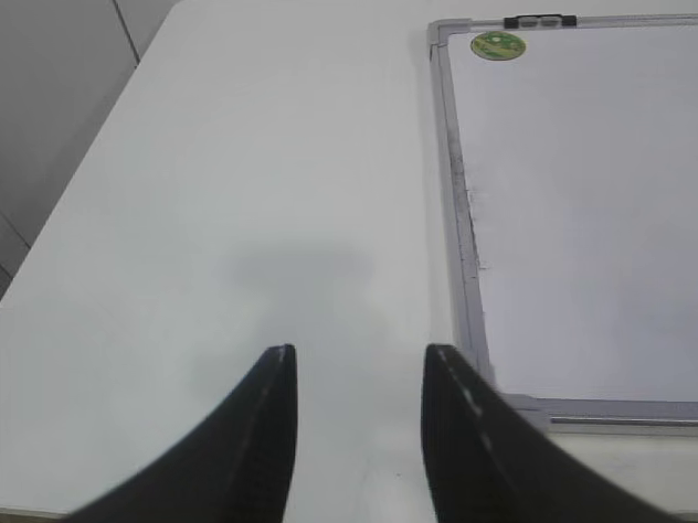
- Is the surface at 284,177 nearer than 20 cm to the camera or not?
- no
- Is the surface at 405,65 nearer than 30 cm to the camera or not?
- no
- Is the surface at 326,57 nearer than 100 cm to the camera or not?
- yes
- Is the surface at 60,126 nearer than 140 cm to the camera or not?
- yes
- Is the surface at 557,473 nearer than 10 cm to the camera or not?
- yes
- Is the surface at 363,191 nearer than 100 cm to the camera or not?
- yes
